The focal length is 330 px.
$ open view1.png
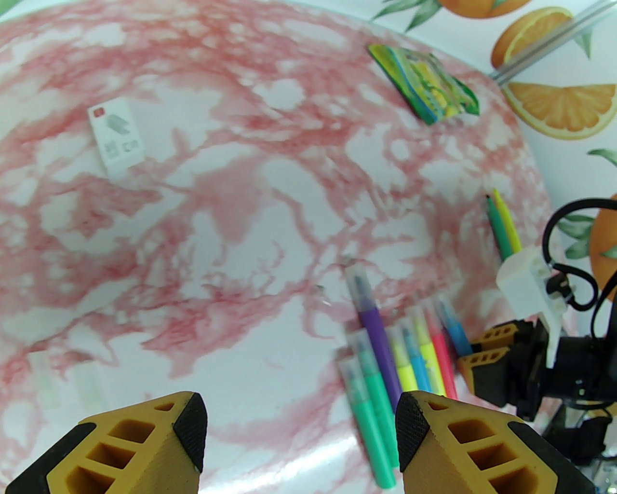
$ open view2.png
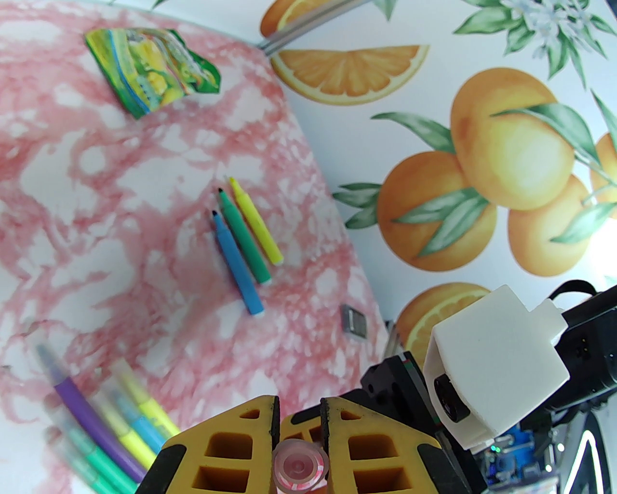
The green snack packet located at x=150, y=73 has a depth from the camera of 10.7 inches.
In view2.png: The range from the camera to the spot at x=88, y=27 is 9.0 inches.
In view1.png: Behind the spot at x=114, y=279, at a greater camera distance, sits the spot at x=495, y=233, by 7.4 inches.
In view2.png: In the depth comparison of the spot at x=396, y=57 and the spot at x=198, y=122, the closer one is the spot at x=198, y=122.
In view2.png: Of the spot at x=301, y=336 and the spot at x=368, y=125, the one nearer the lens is the spot at x=301, y=336.
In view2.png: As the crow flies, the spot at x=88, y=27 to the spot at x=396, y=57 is 22.6 inches.
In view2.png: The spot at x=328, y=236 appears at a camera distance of 22.8 inches.
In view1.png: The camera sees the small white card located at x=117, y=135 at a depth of 7.3 inches.
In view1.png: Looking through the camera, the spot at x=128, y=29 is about 8.7 inches away.
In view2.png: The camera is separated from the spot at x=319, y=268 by 20.2 inches.
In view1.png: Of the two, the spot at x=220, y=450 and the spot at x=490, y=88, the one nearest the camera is the spot at x=220, y=450.
